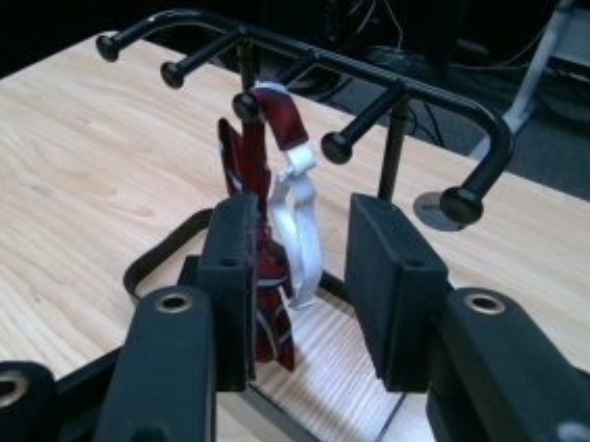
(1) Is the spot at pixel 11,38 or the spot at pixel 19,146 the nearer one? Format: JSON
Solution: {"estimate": "spot at pixel 19,146"}
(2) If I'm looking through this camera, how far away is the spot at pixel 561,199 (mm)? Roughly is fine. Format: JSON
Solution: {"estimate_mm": 419}
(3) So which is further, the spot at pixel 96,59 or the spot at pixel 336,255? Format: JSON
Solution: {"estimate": "spot at pixel 96,59"}
